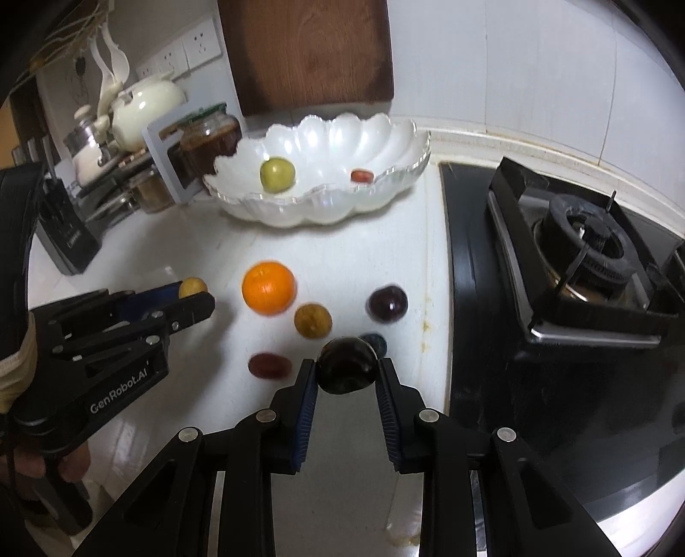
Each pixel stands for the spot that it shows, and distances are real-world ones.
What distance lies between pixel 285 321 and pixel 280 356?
0.126ft

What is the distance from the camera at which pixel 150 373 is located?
0.084m

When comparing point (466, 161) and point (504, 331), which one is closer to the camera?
point (504, 331)

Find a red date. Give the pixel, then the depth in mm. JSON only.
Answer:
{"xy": [269, 364], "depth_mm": 172}

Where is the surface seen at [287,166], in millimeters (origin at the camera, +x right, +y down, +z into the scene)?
(-76, -164, 304)

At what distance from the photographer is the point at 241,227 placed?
1.006ft

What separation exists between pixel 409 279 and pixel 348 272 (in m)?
0.054

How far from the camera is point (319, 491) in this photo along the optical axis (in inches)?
5.00

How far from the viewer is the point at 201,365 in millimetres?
191

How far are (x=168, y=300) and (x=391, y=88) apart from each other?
0.388 m

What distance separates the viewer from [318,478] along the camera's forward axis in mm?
132

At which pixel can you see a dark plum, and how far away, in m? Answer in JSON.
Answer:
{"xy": [346, 364], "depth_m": 0.111}

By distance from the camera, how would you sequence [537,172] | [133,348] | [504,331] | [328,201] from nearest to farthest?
[133,348], [504,331], [328,201], [537,172]

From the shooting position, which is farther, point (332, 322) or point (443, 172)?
point (443, 172)

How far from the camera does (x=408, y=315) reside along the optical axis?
198mm

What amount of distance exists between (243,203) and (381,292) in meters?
0.149

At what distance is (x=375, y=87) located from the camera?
0.986 ft

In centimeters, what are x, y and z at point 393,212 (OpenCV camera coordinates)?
(5.2, -9.2, 28.4)

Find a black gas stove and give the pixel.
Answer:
(590,266)

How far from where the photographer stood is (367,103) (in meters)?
0.329
